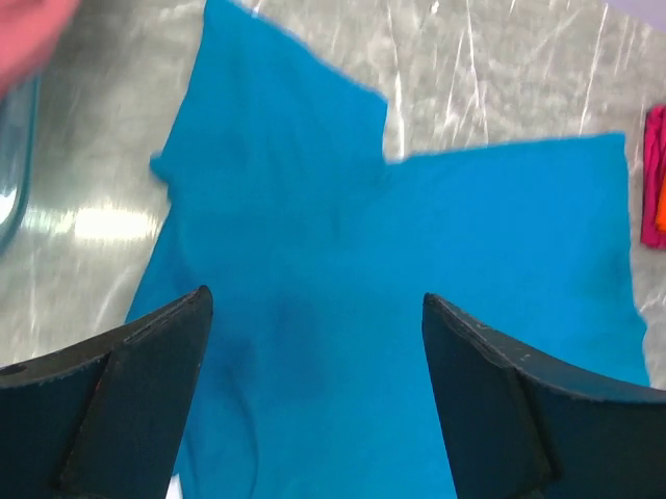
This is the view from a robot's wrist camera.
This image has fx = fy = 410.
Depth-wise, the spot at [366, 254] exceeds the spot at [175, 213] by 2.7 inches.
Given the spot at [133, 107] and the spot at [111, 449], the farther one from the lens is the spot at [133, 107].
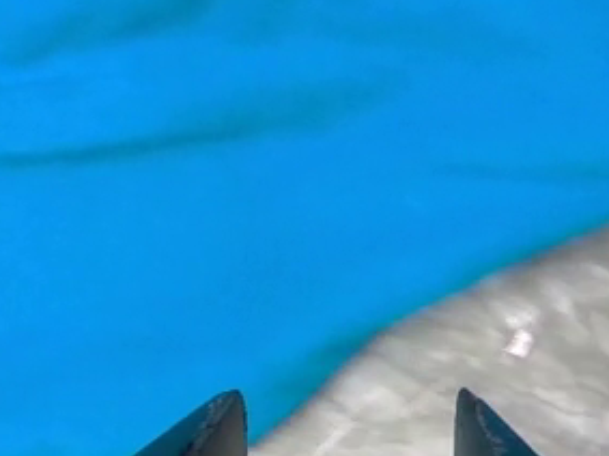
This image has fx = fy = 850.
Given the spot at [603, 233] and the spot at [54, 291], the farther one from the lens is the spot at [54, 291].
